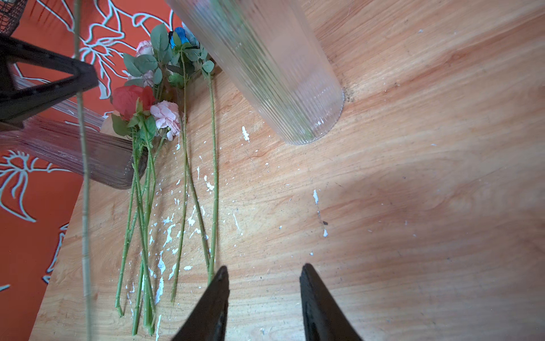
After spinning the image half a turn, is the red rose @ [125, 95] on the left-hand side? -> no
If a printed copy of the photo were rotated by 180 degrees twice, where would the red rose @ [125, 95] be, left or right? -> left
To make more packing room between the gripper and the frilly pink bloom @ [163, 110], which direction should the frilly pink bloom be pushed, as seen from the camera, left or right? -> left
